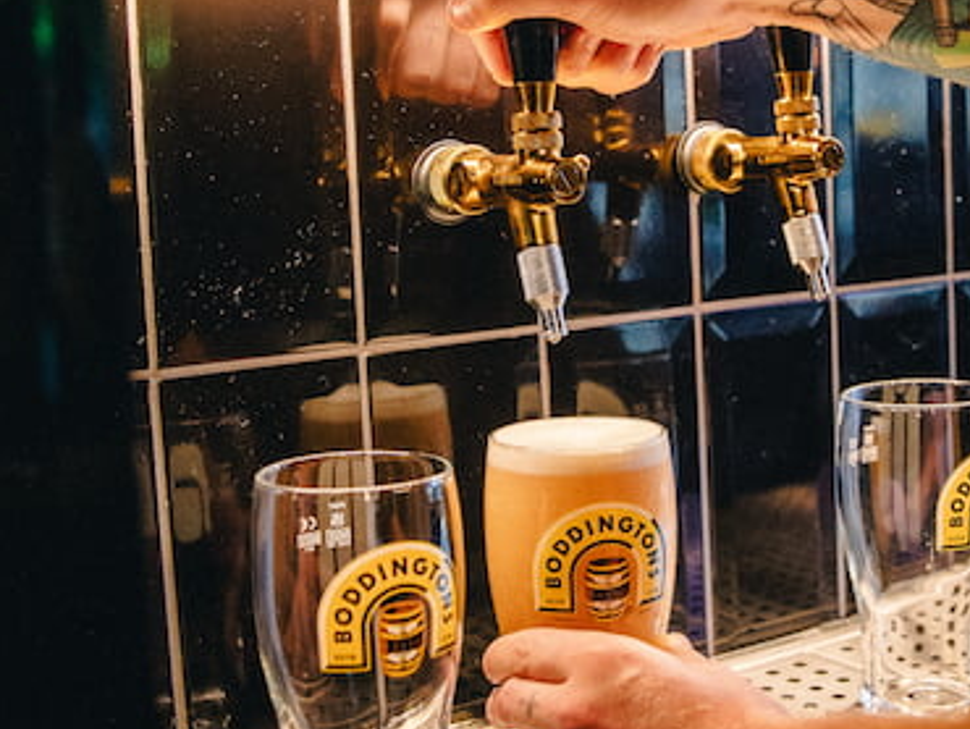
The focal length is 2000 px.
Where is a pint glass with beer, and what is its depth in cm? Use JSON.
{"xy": [580, 523], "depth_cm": 81.3}
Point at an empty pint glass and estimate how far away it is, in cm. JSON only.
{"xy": [360, 654], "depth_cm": 75.1}
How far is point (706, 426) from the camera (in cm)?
105.2
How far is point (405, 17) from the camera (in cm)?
94.5
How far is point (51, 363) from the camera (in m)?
0.490
